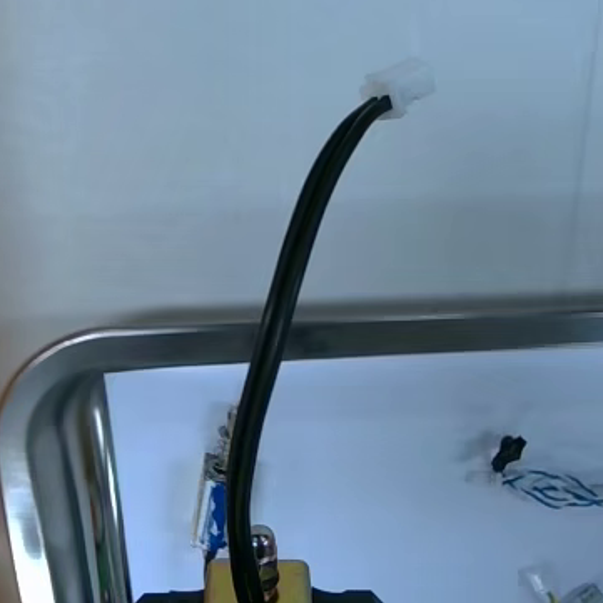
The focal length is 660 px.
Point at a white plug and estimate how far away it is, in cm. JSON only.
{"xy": [403, 82], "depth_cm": 19.4}
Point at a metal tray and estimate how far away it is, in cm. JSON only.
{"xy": [52, 443], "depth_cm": 20.4}
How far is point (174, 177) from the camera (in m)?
0.200
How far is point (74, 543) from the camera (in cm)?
21.9
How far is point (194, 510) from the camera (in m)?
0.234
